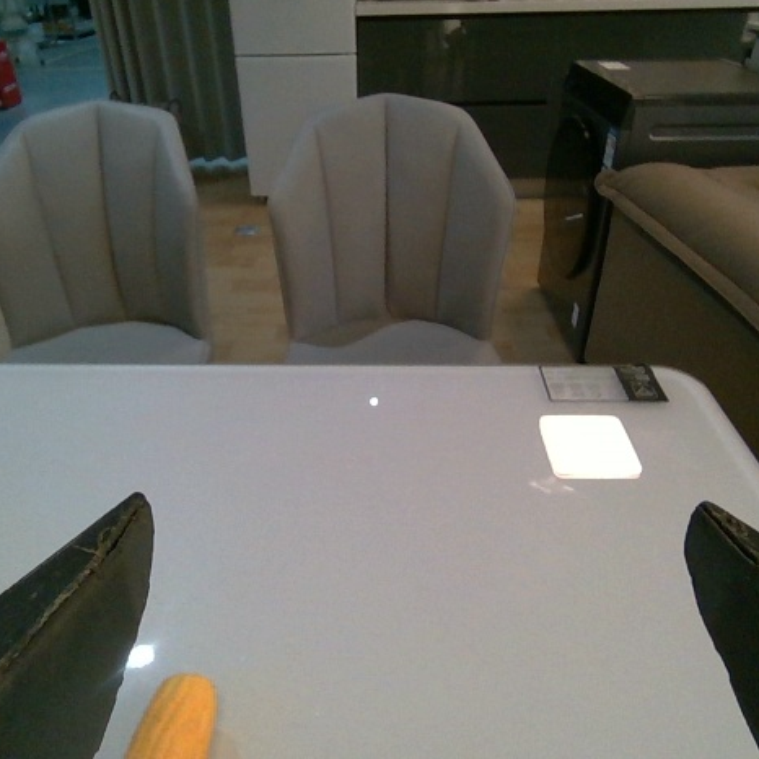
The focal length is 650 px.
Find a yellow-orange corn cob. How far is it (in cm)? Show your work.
Position in the image: (170, 719)
Edge pixels: (142, 716), (215, 716)
Size in pixels = 215 - 142 = 73 px
Physical size ≈ 4.4 cm
Depth = focal length * physical size / size in pixels = 650 * 4.4 / 73 = 39.2 cm
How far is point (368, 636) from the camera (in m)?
0.491
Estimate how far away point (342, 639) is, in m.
0.488
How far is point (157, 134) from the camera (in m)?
1.120
